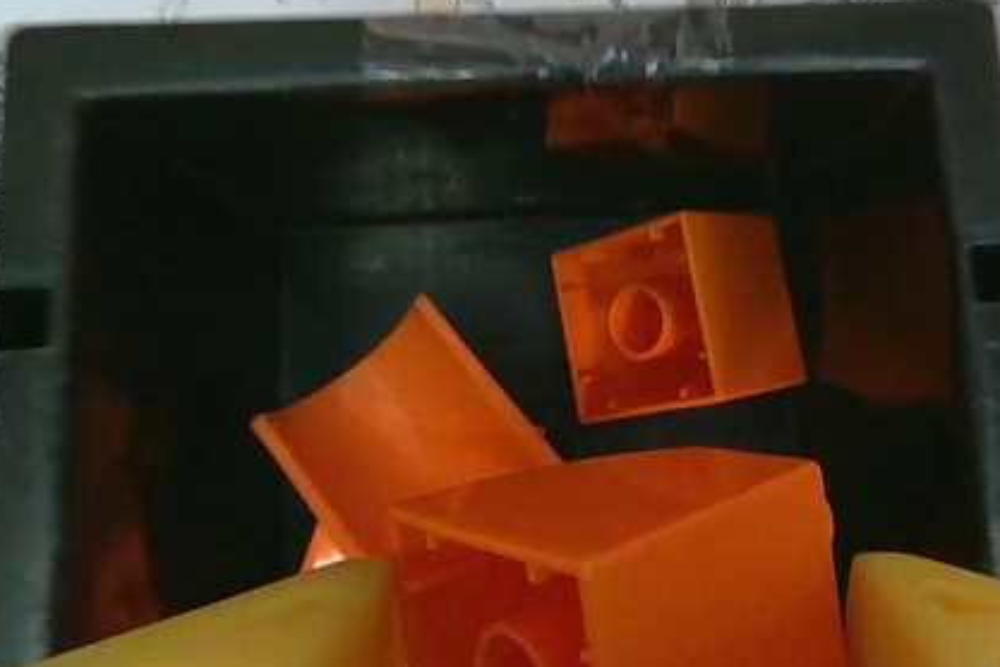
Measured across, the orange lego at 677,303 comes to 4.1 centimeters.
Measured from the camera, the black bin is 15.3 centimeters away.
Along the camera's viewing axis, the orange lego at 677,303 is 16.1 centimeters out.
